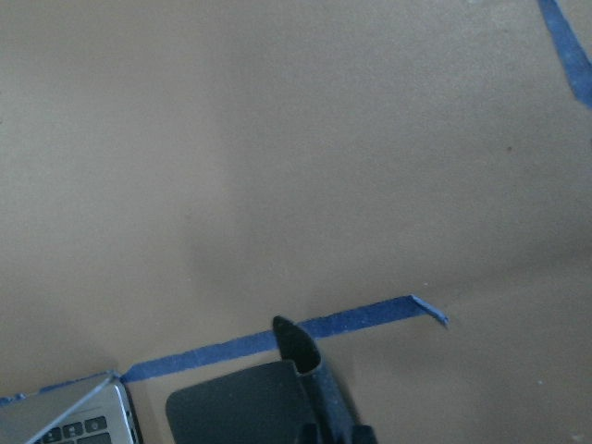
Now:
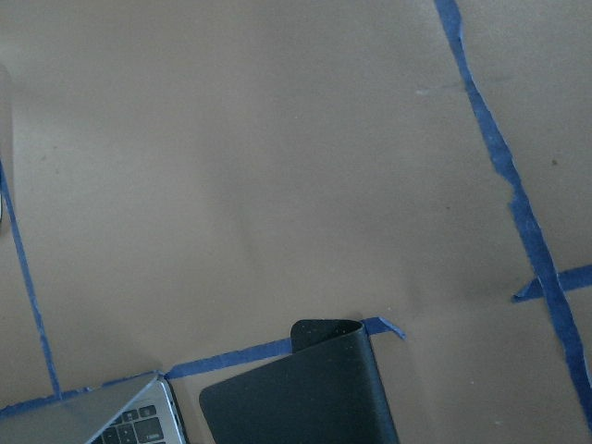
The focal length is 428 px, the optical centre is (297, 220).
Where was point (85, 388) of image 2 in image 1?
[18, 395]
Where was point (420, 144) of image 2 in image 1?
[472, 67]
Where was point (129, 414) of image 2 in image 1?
[71, 428]
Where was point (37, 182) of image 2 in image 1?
out of view
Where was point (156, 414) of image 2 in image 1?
[107, 429]
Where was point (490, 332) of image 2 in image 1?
[566, 313]
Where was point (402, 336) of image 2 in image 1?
[444, 320]
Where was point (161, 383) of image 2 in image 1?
[115, 387]
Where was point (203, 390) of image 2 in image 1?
[171, 396]
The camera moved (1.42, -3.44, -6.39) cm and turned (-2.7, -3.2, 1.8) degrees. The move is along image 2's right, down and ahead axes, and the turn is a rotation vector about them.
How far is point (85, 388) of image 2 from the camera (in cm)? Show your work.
Same point in image 1: (18, 395)
Lens distortion: small
Corrected for the turn = (18, 395) rotated by (2.7, 3.2, -1.8) degrees = (60, 374)
Shift in x = 60 - 85 = -25 px
Pixels from centre = 60 - 297 = -237 px
Depth = (focal length · move right - pixels from centre · move ahead) / shift = (428 · 1.42 - (-237) · (-6.39)) / (-25) = (607.76 - 1514.43) / (-25) = -906.67 / (-25) = 36.3 cm
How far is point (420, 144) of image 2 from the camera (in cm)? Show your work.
Same point in image 1: (472, 67)
Lens distortion: small
Corrected for the turn = (472, 67) rotated by (2.7, 3.2, -1.8) degrees = (499, 34)
Shift in y = 34 - 144 = -110 px
Pixels from centre = 34 - 220 = -186 px
Depth = (focal length · move down - pixels from centre · move ahead) / shift = (428 · (-3.44) - (-186) · (-6.39)) / (-110) = (-1472.32 - 1188.54) / (-110) = -2660.86 / (-110) = 24.2 cm
